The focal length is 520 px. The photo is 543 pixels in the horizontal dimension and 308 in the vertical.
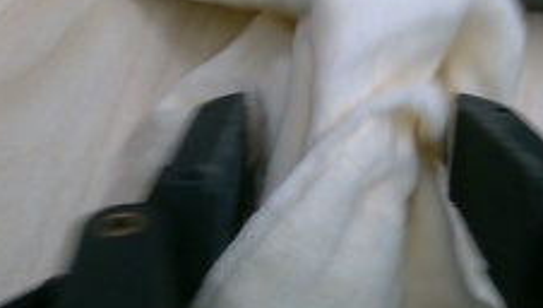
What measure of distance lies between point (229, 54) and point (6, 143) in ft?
0.191

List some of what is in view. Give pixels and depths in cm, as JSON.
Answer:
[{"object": "crumpled cream-white woven cloth", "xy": [361, 56], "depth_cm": 9.2}]

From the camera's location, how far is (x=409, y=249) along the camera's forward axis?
9.4 centimetres

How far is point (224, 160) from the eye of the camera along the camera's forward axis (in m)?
0.082

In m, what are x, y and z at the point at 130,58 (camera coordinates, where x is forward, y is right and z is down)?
(0.141, -0.038, -0.026)

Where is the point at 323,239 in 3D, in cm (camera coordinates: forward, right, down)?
(8.5, 0.8, 1.4)

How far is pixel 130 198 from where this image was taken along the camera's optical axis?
0.127 meters

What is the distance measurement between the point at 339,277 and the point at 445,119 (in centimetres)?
3.6

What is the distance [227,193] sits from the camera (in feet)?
0.276

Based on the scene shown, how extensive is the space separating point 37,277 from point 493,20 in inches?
4.38

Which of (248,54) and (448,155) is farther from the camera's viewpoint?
(248,54)

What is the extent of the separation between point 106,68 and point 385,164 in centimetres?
8.4

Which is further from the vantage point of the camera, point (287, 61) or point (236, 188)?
point (287, 61)

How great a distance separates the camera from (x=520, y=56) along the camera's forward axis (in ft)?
0.345

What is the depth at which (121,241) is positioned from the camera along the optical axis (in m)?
0.066

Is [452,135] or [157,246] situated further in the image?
[452,135]

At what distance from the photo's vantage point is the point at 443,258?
92 millimetres

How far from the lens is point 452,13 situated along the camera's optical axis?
0.309 ft
